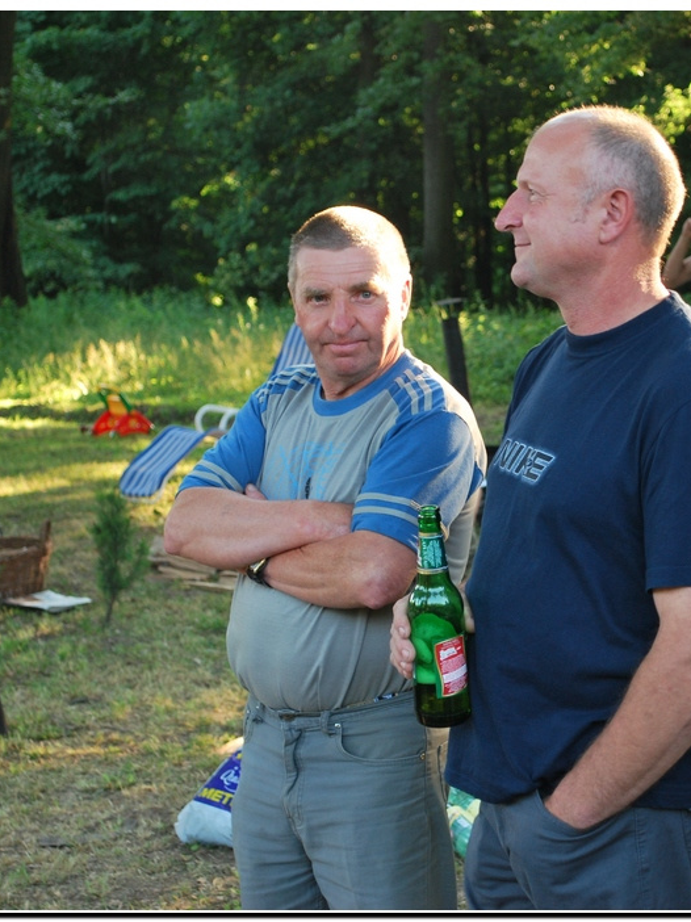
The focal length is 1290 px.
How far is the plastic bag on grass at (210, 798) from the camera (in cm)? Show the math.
Endpoints: (242, 745), (231, 847)
True span ≈ 35.2 cm
Span in pixels = √((242 − 231)² + (847 − 745)²) = 103 px
Depth = focal length × true span ÷ span in pixels = 1290 × 35.2 ÷ 103 = 440.9 cm
